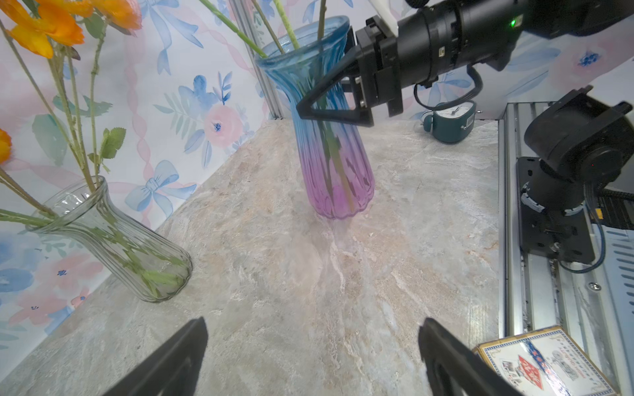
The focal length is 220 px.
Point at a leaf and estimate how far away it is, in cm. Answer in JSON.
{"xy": [113, 141], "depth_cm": 34.1}
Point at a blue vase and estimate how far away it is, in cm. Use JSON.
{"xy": [333, 160], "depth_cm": 29.2}
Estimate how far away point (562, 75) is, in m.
0.46
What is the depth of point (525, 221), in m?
0.33
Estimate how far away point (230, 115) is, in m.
0.73
